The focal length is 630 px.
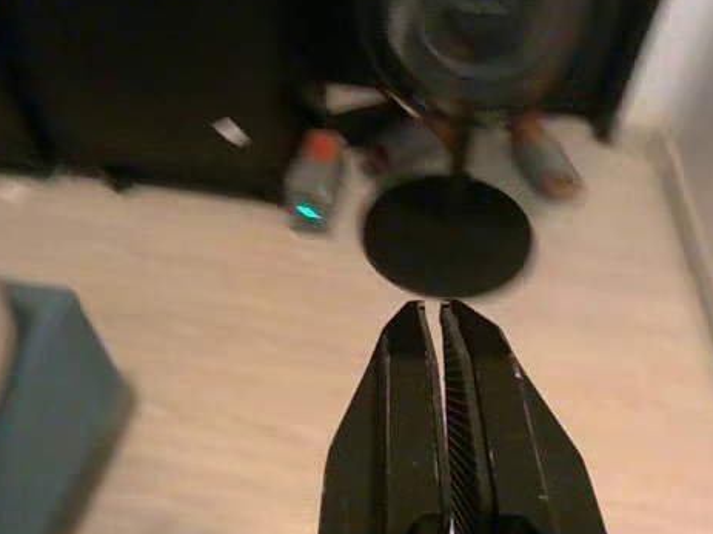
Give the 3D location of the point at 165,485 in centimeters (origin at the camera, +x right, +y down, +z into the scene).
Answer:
(-25.1, 28.8, 84.1)

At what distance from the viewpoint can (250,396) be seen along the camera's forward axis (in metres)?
0.92

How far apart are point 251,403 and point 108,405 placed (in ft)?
0.66

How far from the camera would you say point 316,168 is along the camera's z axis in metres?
1.09

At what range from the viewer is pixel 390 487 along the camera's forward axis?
6.9 cm

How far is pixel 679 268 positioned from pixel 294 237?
696mm

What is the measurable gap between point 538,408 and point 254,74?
95.1 cm

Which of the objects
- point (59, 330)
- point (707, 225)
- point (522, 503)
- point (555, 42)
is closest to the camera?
point (522, 503)

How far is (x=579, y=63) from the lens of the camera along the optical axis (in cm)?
82.5

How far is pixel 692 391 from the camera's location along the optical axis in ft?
3.10

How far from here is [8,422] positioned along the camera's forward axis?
1.969 feet

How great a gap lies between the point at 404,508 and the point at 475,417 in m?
0.01

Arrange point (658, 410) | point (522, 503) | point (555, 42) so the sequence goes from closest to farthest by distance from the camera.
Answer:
point (522, 503) < point (555, 42) < point (658, 410)

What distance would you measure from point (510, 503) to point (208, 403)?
0.89m

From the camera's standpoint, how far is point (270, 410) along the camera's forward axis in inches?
35.67

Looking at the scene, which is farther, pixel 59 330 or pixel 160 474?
pixel 160 474

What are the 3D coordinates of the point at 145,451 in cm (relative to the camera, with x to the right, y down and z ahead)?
(-28.6, 25.1, 86.7)

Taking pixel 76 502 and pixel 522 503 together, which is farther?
pixel 76 502

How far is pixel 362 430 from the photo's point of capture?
76 mm

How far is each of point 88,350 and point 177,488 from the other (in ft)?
0.79

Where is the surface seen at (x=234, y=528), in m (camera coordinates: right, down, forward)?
(-0.154, 0.333, 0.811)

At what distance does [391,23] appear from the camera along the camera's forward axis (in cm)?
84.1

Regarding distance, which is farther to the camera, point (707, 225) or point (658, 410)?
point (707, 225)
